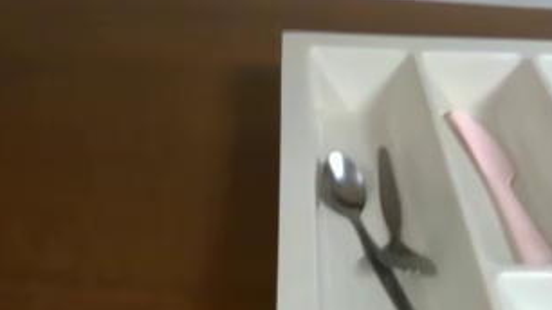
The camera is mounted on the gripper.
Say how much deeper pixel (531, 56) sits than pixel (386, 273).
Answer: 9.5 centimeters
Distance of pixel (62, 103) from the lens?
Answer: 44.6 centimeters
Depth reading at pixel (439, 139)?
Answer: 33.2 centimeters
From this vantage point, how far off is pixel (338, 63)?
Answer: 41.9 centimeters
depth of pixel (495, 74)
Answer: 41.9 centimeters
